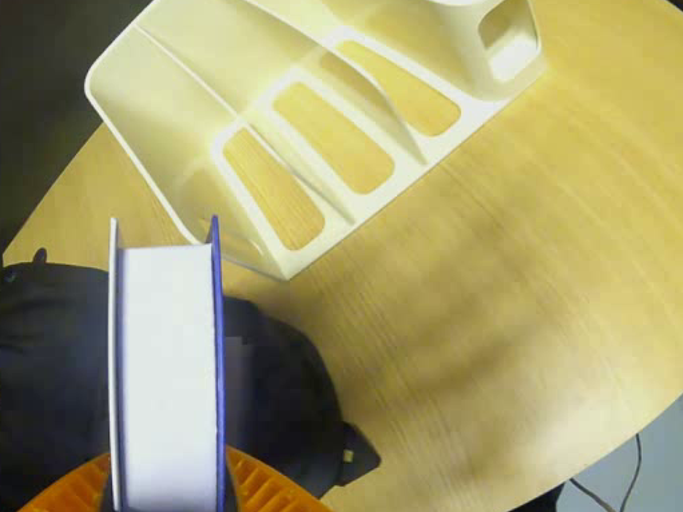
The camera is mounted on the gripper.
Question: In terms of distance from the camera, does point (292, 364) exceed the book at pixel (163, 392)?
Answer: Yes.

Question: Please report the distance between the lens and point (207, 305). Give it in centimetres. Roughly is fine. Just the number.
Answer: 12

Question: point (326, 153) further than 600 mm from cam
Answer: No.

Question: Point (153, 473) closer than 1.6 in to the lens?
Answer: No.

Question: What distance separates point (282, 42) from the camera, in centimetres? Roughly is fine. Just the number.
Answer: 40

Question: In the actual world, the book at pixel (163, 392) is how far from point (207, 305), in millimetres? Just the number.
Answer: 32

